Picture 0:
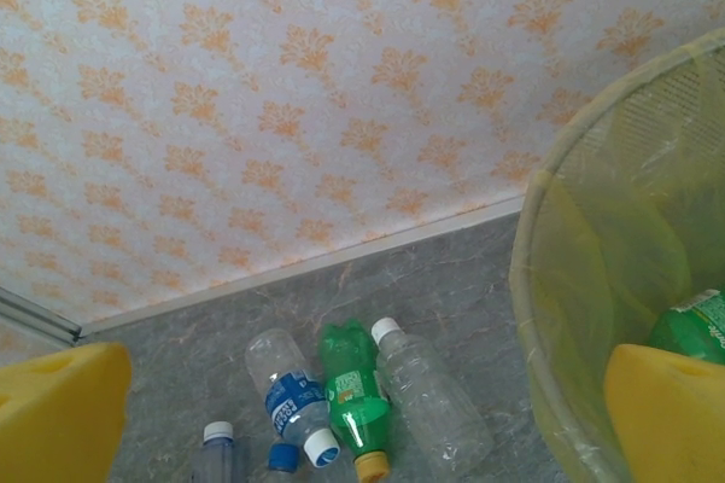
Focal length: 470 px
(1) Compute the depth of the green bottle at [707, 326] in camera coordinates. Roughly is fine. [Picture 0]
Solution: Estimated at 31 centimeters.
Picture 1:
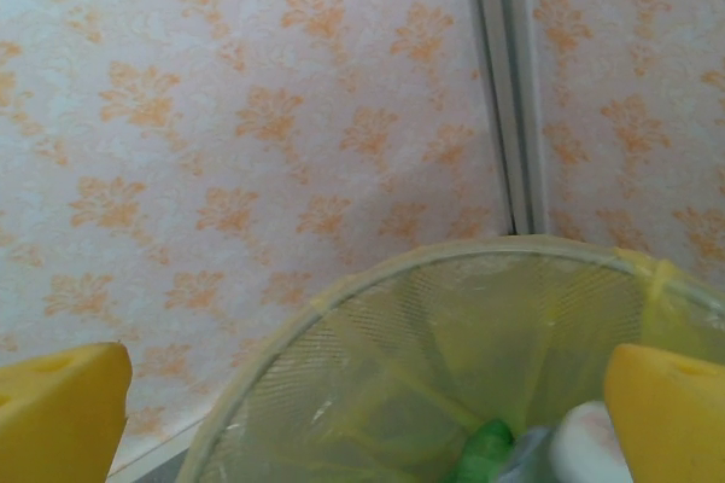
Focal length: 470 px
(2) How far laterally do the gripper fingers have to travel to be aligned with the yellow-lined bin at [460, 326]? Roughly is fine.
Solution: About 5 centimeters right.
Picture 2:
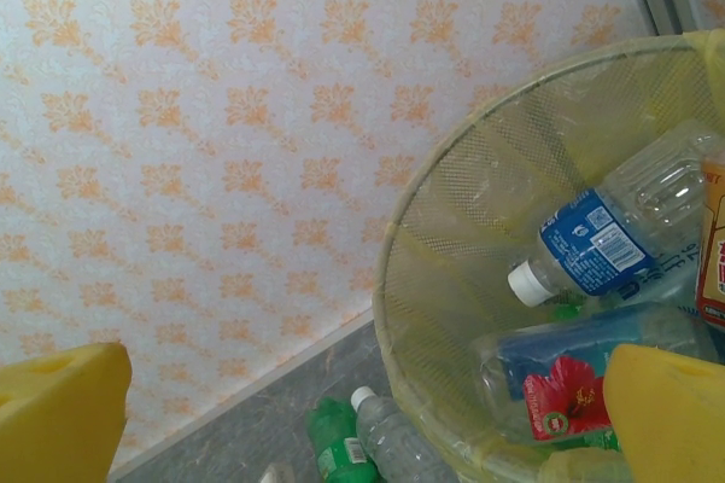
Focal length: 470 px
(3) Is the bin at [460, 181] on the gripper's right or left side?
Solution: The bin at [460, 181]? right.
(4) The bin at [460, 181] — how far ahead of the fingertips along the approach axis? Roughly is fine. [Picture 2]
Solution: The bin at [460, 181] is 26 centimeters ahead.
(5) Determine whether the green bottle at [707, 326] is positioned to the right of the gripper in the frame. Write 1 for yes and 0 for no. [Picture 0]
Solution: 1
